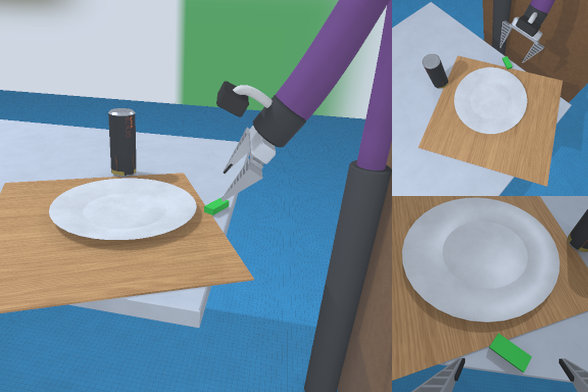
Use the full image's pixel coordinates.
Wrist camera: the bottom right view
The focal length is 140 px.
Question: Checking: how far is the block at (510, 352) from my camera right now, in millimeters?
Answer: 165 mm

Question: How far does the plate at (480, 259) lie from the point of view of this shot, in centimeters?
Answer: 22.6 cm

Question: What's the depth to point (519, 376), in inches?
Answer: 30.2 in

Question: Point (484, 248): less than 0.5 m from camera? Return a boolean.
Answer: True

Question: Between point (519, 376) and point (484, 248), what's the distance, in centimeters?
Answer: 77.3 cm

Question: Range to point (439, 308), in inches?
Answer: 7.0 in

